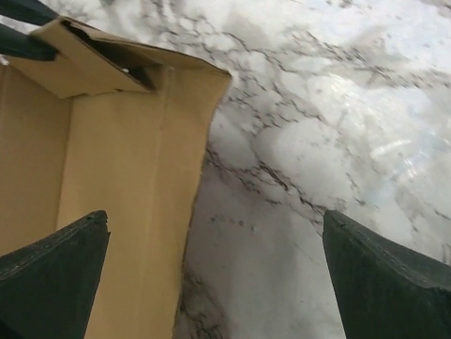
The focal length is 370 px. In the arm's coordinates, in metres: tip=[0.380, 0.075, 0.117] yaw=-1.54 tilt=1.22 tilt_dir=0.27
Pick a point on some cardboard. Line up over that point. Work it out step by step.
Cardboard: pixel (36, 146)
Going straight down, the gripper lands at: (308, 240)
Gap right in the picture ≈ -0.207 m
Gap up in the picture ≈ 0.085 m
Picture right, in the arm's axes = (cos(yaw), sin(yaw)) = (cos(-1.54), sin(-1.54)) = (0.031, -1.000)
Picture up, in the arm's axes = (-sin(yaw), cos(yaw)) = (1.000, 0.031)
Move = gap right × picture right + gap up × picture up = -0.207 × (0.031, -1.000) + 0.085 × (1.000, 0.031) = (0.079, 0.210) m
New position = tip + move = (0.380, 0.075) + (0.079, 0.210) = (0.459, 0.285) m
Distance to move = √(0.079² + 0.210²) = 0.224 m
Lined up before moving (within 0.02 m)? 0.224 ≥ 0.02, so no
